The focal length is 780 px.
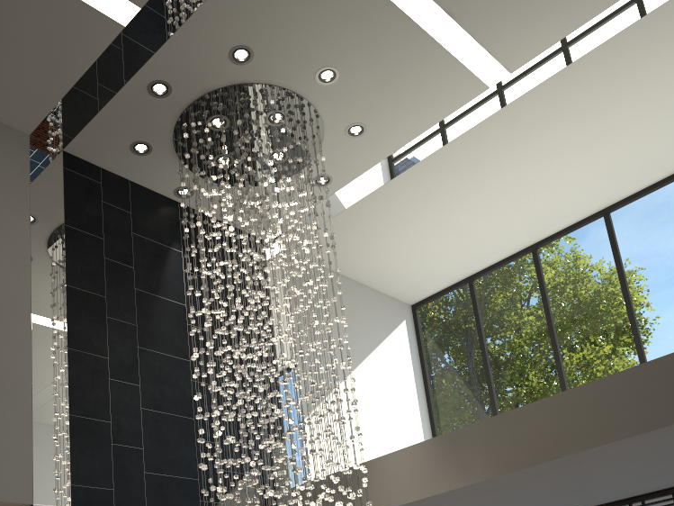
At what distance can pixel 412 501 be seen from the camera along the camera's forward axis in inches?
258

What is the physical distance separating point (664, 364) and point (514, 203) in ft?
11.0

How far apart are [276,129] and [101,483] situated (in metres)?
3.32

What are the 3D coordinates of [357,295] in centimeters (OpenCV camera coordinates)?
(25, 51, 948)

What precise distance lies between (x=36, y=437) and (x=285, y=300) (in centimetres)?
224

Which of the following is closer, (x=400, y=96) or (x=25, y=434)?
(x=25, y=434)

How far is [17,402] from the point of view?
18.1 ft

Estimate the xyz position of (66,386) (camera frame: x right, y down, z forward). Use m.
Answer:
(-2.09, 1.00, 5.88)

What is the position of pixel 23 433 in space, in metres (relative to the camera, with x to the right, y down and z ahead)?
(-2.27, 1.26, 5.42)

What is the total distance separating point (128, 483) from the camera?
5.86 meters

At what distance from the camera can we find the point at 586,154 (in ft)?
26.4

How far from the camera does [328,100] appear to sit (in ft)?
22.8

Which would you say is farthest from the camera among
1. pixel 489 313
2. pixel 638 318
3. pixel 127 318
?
pixel 489 313

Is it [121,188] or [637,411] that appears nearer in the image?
[637,411]

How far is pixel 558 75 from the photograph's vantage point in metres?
7.07

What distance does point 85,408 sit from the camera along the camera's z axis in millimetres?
5914

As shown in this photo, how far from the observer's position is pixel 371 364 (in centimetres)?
908

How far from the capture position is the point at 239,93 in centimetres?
673

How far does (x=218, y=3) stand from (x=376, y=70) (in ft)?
4.56

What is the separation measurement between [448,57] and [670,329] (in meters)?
3.56

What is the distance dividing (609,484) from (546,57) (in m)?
3.65

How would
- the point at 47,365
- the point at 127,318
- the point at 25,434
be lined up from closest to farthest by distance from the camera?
the point at 25,434 → the point at 47,365 → the point at 127,318

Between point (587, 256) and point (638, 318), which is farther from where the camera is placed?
point (587, 256)
